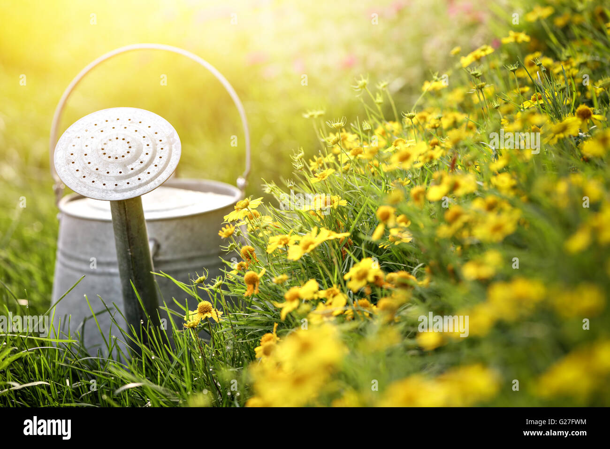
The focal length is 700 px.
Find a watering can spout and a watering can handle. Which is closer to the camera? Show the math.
Watering can spout: pixel (134, 262), depth ≈ 71.6 cm
Watering can handle: pixel (140, 47), depth ≈ 80.9 cm
Comparison: 71.6 < 80.9
Closer: watering can spout
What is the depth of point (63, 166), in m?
0.664
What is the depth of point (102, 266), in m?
0.817
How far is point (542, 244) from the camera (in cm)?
50.3
